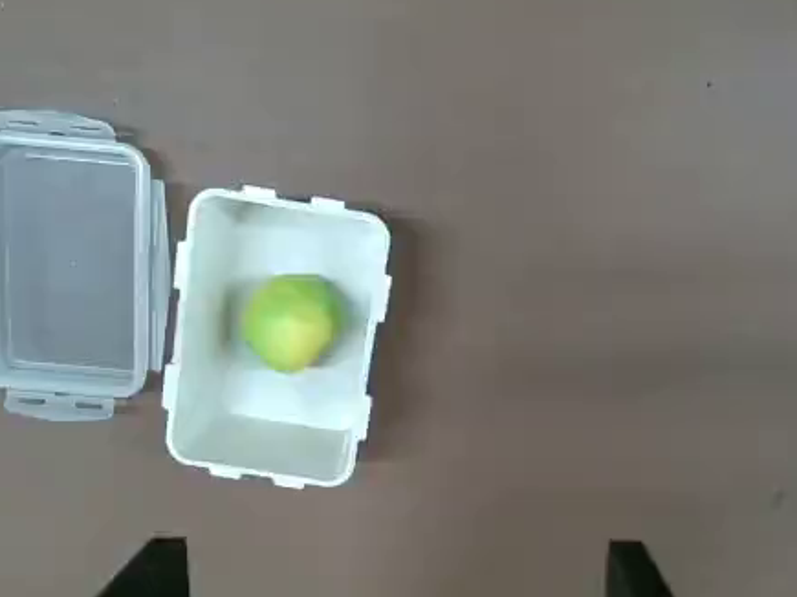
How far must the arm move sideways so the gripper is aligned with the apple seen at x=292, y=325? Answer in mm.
118 mm to the left.

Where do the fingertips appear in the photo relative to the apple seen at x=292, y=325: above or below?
Below.

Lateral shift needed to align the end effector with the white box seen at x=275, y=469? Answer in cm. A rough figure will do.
13 cm to the left.

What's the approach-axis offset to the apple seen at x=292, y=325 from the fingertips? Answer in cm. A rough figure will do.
About 42 cm.

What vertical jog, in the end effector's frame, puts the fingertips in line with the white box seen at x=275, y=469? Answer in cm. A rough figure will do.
12 cm down.

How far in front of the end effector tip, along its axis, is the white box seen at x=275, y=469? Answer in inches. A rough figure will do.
About 16 in.

